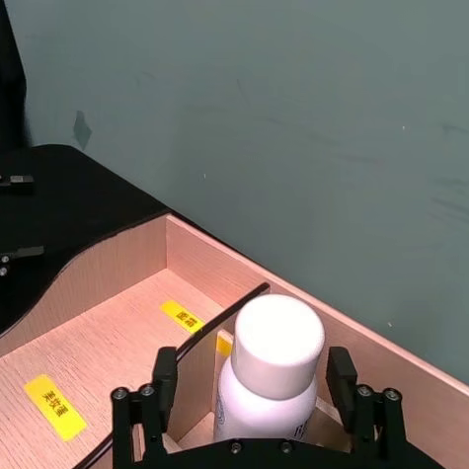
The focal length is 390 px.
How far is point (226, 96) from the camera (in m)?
0.454
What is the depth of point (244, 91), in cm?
43.2
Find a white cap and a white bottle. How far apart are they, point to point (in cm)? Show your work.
White cap: pixel (279, 333), depth ≈ 14.8 cm
White bottle: pixel (267, 385), depth ≈ 14.7 cm
Offset across the image ≈ 2.0 cm
Depth offset = 14.8 - 14.7 = 0.1 cm
Straight-line distance = √(offset across the image² + depth offset²) = √(2.0² + 0.1²) = 2.0 cm
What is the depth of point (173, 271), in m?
0.339
